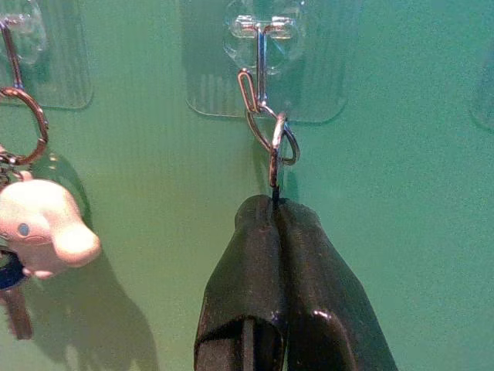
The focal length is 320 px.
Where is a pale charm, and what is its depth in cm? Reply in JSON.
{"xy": [42, 227], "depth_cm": 12.4}
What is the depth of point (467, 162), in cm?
10.7
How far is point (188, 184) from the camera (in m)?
0.128
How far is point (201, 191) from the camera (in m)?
0.128
